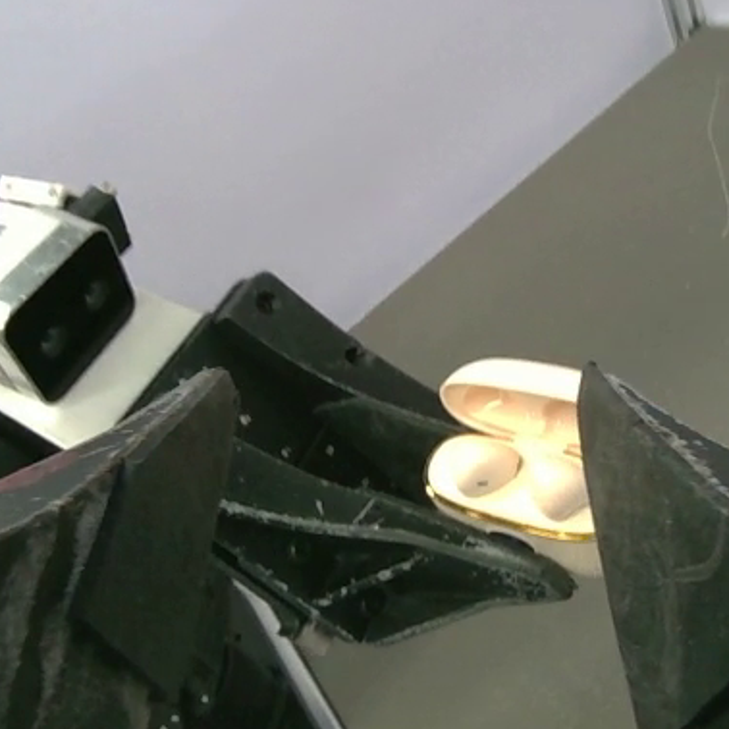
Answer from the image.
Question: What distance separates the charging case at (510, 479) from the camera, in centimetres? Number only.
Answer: 18.9

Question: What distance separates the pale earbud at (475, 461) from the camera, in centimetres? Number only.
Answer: 19.6

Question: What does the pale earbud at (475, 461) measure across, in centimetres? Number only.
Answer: 1.6

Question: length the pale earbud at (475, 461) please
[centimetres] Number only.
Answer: 2.4

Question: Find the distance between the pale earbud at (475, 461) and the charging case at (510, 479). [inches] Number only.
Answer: 0.4

